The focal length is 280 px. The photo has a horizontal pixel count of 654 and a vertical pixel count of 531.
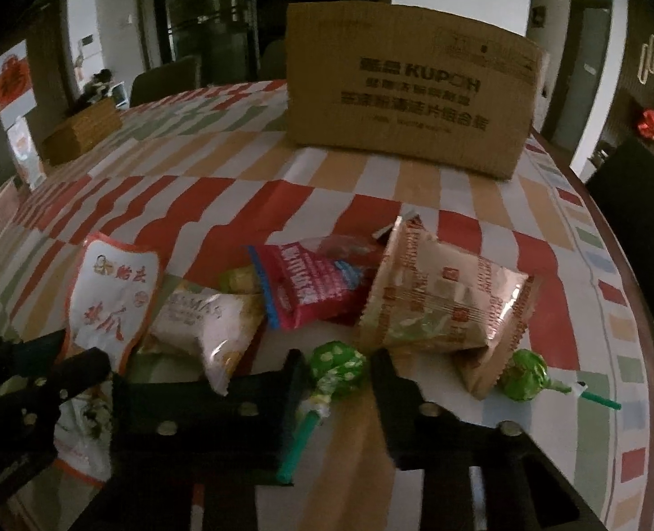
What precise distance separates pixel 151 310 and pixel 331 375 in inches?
4.64

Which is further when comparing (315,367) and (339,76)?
(339,76)

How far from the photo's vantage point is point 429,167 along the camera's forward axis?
24.5cm

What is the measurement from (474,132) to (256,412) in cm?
26.4

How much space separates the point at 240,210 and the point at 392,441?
18.6cm

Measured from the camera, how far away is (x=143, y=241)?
0.184 meters

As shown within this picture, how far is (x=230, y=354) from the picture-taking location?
111mm

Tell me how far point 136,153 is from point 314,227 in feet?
1.118

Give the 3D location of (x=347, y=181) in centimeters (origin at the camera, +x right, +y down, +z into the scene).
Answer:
(1.6, -7.0, 22.6)

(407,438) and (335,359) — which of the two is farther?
(335,359)

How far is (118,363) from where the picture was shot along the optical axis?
0.367 feet

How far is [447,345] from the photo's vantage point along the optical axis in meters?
0.106

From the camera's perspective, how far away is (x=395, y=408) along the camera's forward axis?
0.076m

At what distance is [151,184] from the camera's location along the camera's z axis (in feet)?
0.812

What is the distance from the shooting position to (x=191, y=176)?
0.246 m

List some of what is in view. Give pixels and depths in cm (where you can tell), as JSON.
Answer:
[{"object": "checked cloth", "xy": [226, 197], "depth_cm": 21.6}, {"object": "wicker box", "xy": [82, 130]}, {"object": "pale cake packet", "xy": [212, 319], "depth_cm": 10.9}, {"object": "green lollipop", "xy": [338, 369], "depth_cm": 10.3}, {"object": "tan packet", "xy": [441, 301], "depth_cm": 10.7}, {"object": "red packet", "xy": [307, 288], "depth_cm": 12.3}]

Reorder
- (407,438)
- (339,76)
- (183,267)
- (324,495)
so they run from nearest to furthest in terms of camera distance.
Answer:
(407,438), (324,495), (183,267), (339,76)

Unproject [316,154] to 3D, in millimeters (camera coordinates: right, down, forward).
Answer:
(-11, -110, 259)
